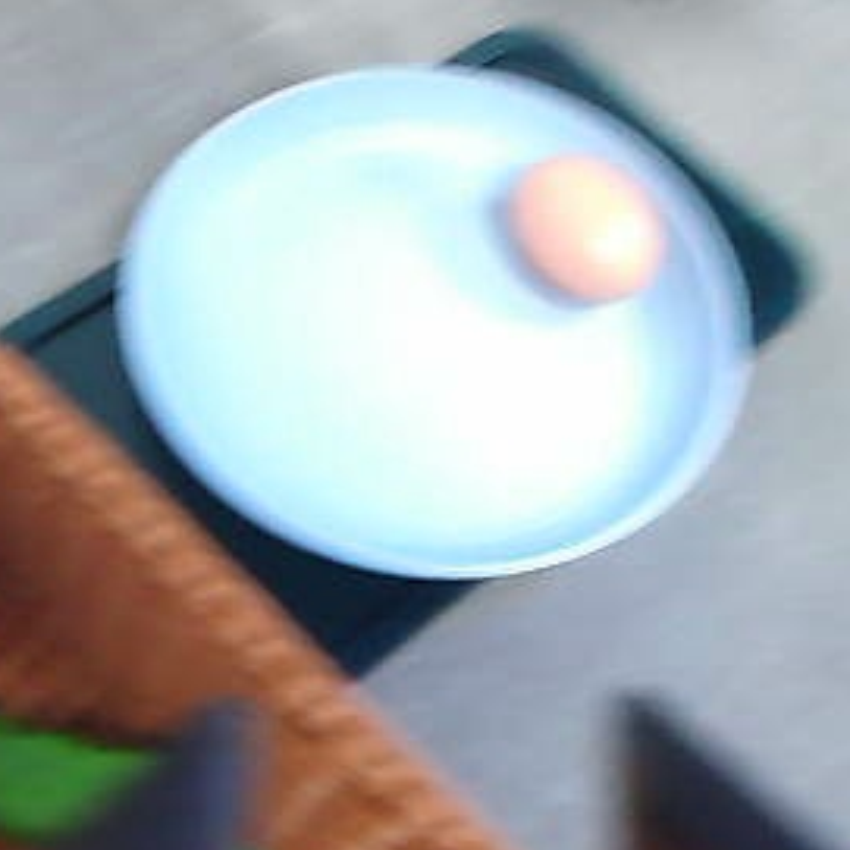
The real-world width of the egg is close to 0.059 m.
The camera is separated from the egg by 0.499 m.
